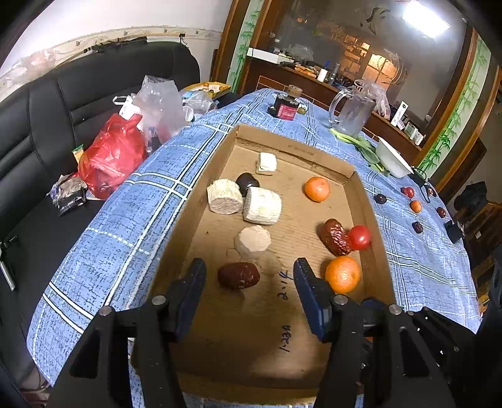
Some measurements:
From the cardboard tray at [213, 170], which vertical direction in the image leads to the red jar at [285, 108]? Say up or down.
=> Up
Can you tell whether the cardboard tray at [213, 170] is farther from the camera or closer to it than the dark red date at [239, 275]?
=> Farther
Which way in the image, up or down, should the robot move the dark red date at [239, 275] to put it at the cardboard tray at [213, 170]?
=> Up
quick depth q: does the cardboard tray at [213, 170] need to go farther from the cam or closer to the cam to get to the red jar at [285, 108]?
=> Farther
